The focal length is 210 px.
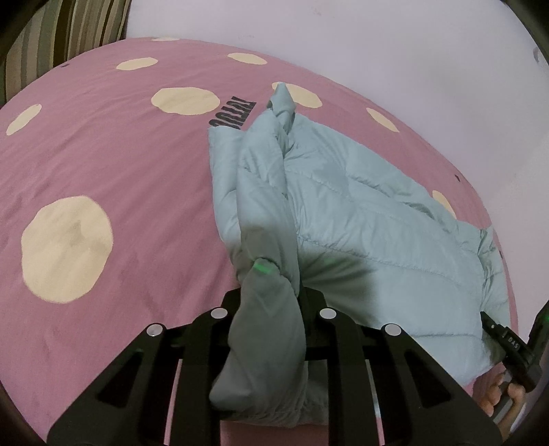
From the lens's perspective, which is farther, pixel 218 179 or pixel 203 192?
pixel 203 192

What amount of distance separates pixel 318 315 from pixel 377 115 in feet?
1.857

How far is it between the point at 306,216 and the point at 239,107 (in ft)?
0.695

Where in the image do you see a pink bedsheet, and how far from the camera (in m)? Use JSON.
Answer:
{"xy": [120, 165], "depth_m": 0.152}

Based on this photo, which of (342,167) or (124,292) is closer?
(124,292)

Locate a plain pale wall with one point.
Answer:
[343,41]

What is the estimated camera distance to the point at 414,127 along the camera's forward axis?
0.532m

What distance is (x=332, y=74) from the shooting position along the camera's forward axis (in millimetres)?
493

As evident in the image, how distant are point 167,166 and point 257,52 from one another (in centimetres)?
55.7

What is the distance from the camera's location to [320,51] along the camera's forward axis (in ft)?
1.463

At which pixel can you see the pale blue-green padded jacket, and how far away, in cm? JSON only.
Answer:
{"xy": [360, 220], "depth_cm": 16.2}

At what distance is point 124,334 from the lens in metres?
0.089

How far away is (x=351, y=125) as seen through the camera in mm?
355

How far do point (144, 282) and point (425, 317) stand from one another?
0.220 meters

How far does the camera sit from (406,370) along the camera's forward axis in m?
0.043

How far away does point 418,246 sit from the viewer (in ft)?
0.574

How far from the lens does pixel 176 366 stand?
60 millimetres

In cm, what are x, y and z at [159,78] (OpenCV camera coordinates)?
(-20.0, -25.0, 26.2)

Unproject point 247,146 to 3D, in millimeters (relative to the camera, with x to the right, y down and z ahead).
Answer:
(-21, -58, 152)

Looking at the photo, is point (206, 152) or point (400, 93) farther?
point (400, 93)
